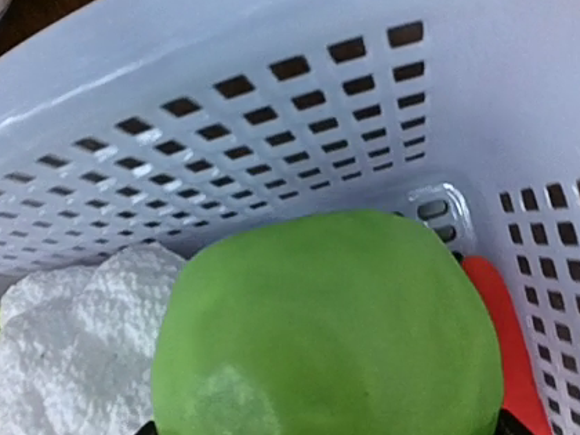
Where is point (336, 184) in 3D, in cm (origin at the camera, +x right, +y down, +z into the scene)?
(1.4, -1.0, 13.9)

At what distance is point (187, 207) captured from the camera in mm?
128

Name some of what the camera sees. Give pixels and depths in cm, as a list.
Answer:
- green lime (330, 368): 6.6 cm

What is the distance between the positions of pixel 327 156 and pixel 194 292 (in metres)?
0.054

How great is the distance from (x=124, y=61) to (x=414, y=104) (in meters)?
0.061

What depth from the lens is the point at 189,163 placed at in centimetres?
10.3

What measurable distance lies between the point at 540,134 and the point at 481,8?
0.043 m

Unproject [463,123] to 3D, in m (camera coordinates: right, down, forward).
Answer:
(0.043, -0.023, 0.111)

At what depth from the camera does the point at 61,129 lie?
0.076m

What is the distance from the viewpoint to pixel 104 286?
0.132 m

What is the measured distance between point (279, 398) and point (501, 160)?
90 millimetres

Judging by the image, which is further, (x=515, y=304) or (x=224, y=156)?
(x=515, y=304)

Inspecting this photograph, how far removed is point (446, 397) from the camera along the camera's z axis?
0.070 metres

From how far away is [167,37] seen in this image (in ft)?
0.216

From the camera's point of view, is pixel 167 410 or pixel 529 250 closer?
pixel 167 410

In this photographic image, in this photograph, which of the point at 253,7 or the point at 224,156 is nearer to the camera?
the point at 253,7

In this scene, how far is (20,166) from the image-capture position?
0.084 meters

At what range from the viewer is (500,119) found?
0.101m
